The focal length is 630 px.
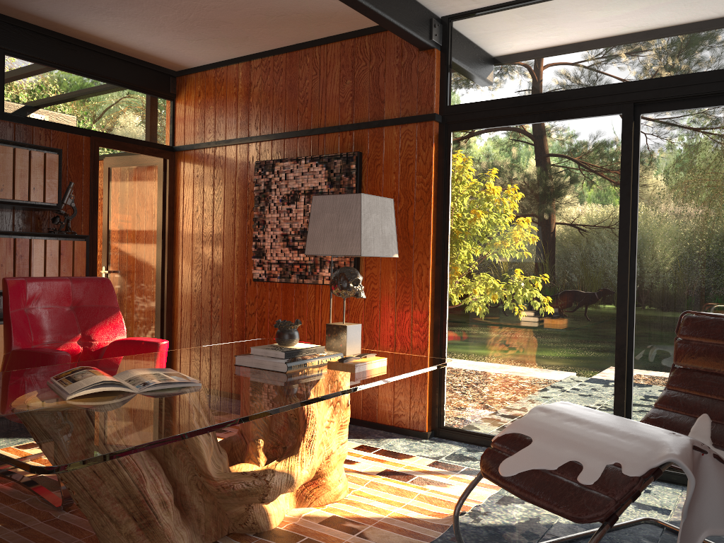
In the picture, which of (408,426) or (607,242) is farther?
(408,426)

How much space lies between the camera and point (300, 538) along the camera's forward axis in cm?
240

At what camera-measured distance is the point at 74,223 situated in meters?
4.41

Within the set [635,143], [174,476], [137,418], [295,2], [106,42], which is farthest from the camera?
[106,42]

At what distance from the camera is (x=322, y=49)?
426cm

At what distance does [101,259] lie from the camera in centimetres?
568

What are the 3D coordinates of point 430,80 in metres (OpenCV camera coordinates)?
(0.41, -1.16, 3.80)

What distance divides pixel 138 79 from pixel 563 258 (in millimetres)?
3432

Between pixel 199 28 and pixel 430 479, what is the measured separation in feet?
10.3

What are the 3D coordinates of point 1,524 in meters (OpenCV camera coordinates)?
(-1.41, 0.99, 2.45)

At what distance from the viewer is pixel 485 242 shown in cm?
369

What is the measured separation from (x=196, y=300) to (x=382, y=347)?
1756 mm

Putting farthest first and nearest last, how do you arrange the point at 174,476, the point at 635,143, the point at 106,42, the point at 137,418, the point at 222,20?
the point at 106,42, the point at 222,20, the point at 635,143, the point at 174,476, the point at 137,418

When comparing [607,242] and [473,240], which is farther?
[473,240]

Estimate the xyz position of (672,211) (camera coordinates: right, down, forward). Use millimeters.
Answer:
(1570, -306, 3175)

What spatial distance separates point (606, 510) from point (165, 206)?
4.25 meters

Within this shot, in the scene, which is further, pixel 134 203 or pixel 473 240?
pixel 134 203

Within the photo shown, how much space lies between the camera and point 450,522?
2.56 metres

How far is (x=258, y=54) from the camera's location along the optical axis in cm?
457

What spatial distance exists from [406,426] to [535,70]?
88.1 inches

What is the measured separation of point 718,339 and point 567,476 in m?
1.11

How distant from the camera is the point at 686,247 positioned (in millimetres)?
3137

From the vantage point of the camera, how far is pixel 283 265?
438 centimetres
